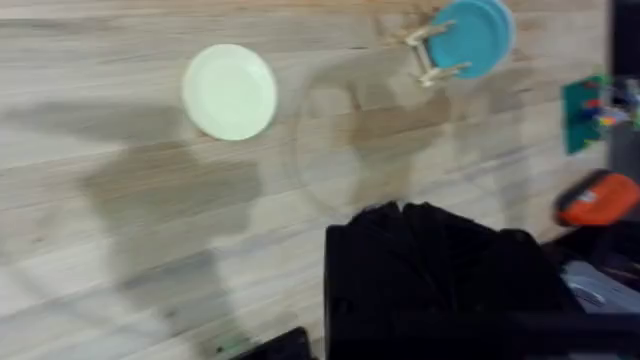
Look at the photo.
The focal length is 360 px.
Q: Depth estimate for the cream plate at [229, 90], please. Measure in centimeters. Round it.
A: 45 centimeters from the camera.
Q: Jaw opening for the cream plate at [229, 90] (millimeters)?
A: About 117 millimeters across.
